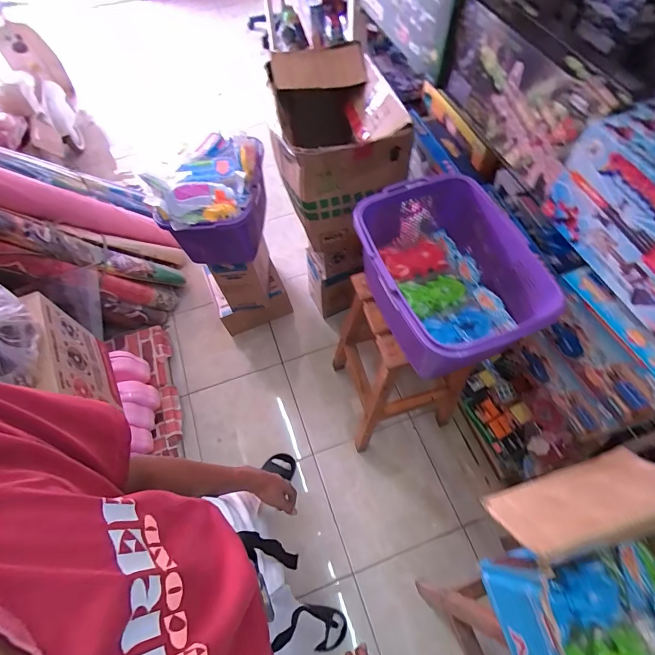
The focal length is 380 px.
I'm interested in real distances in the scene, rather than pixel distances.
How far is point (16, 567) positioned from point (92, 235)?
146.8 cm

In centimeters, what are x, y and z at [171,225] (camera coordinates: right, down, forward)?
(-42.8, -27.9, 105.1)

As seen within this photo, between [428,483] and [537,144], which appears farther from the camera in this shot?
[428,483]

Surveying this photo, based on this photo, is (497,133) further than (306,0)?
No

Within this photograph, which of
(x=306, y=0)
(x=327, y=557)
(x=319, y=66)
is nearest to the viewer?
(x=319, y=66)

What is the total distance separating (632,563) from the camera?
0.601 meters

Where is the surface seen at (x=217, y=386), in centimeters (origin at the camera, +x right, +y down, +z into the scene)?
(-43.7, 23.6, 152.1)

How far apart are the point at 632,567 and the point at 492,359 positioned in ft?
2.391

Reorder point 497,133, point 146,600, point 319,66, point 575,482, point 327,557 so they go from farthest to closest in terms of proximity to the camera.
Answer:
point 327,557 > point 319,66 > point 497,133 > point 575,482 > point 146,600

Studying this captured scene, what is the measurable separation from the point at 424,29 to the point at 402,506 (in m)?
1.414

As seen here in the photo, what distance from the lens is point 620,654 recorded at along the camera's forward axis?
53.4 centimetres

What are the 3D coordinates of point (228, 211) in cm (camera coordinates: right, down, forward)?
(-27.0, -31.7, 104.3)

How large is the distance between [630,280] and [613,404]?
0.240 m

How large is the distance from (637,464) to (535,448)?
1.860ft

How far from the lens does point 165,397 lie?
1427 mm

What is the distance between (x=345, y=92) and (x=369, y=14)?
38.6 cm

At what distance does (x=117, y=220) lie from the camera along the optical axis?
1476 mm

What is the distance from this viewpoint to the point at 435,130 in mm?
1117

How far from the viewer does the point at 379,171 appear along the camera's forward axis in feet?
3.045

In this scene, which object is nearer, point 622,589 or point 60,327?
point 622,589

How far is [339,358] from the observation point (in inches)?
58.78

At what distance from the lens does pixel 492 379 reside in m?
1.297

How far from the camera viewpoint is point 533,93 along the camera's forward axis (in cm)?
72.5
